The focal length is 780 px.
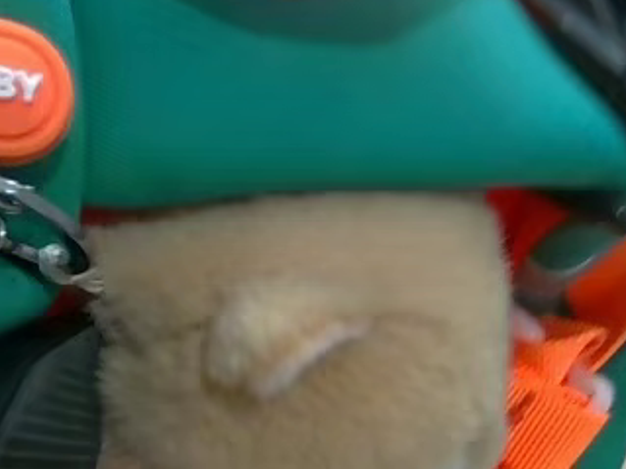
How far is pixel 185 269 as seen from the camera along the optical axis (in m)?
0.089

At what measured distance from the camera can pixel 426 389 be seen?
0.094m

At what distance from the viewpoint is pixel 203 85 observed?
0.089m

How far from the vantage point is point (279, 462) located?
0.091m

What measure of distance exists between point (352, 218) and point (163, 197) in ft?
0.074

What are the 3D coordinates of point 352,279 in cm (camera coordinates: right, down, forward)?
(0.5, 0.5, 9.2)

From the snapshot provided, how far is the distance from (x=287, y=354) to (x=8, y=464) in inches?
1.25

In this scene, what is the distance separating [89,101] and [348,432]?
48 millimetres

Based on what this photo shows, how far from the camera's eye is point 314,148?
0.295 ft

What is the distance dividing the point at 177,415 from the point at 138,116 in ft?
0.113

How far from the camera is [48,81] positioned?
2.99 inches

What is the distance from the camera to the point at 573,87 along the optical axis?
11.2cm

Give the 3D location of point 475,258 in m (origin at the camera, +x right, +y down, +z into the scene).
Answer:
(0.021, 0.003, 0.100)

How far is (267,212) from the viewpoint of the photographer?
3.60 inches
